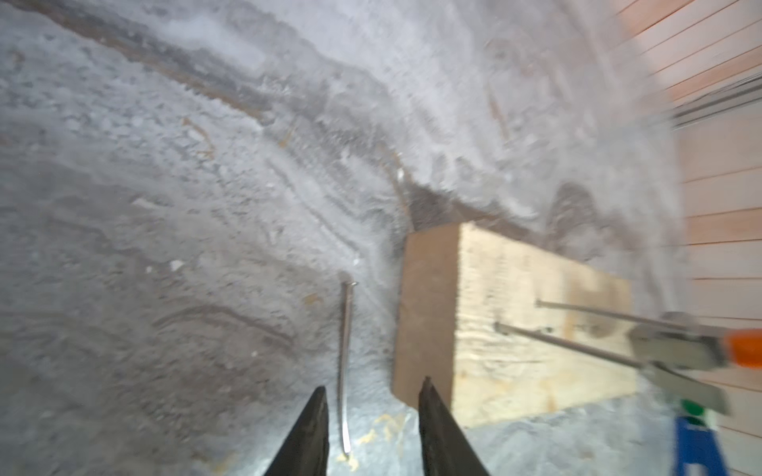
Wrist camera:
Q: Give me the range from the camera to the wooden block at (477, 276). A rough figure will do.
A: 5 inches
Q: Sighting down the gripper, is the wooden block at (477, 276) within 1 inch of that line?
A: no
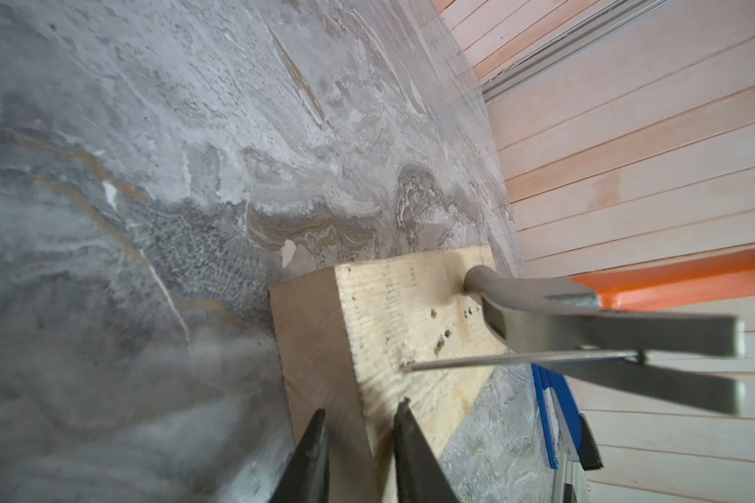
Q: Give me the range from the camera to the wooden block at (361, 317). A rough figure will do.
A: 4 inches
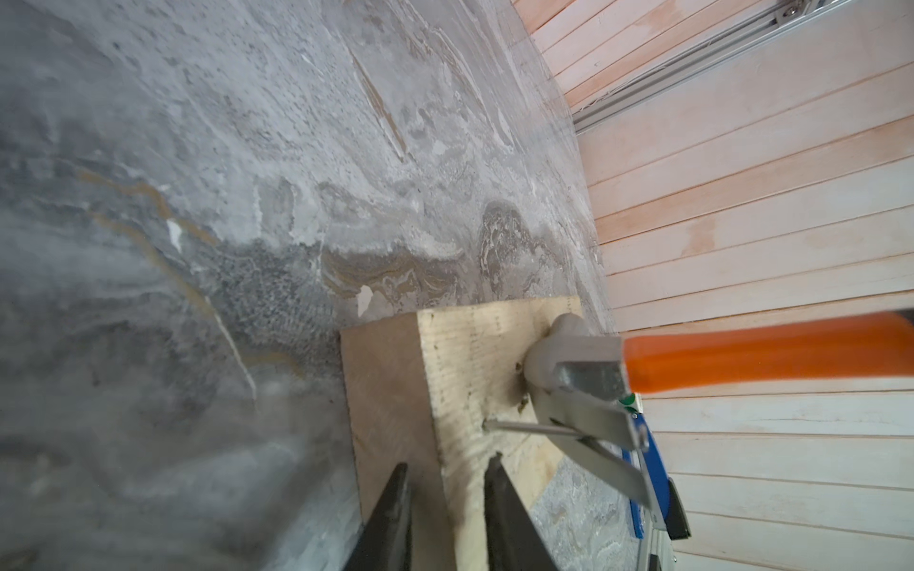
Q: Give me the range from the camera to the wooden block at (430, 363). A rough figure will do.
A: 4 inches
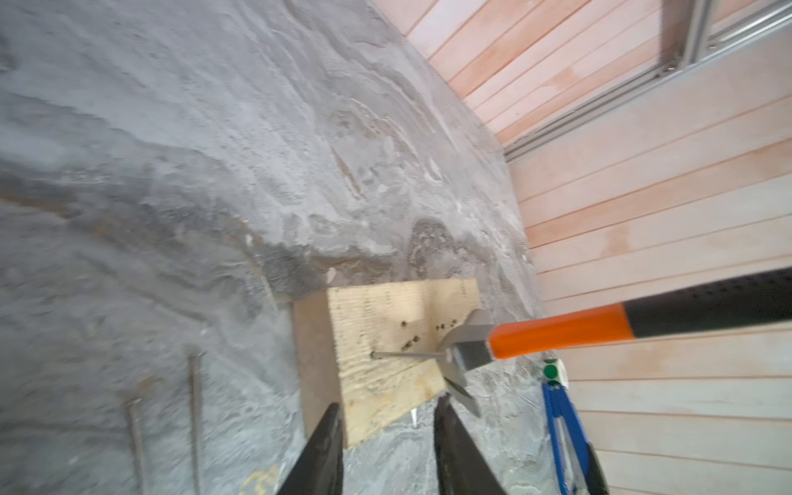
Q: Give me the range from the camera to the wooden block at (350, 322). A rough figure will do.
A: 6 inches
